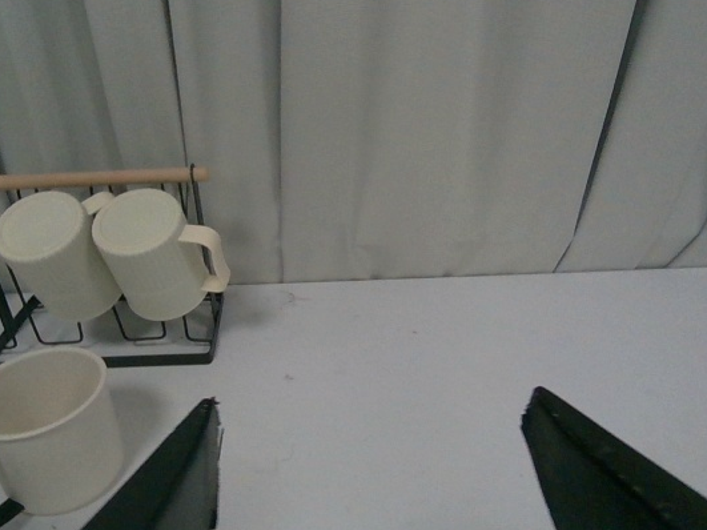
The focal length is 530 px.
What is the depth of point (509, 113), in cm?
53.0
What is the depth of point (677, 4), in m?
0.464
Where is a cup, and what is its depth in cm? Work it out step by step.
Position in the image: (40, 412)
Endpoints: (5, 364), (45, 515)
Apparent size = sqrt((45 - 5)^2 + (515 - 364)^2) = 156 px
Physical size ≈ 11.3 cm
Depth = focal length * physical size / apparent size = 530 * 11.3 / 156 = 38.4 cm
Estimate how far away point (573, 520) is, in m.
0.084
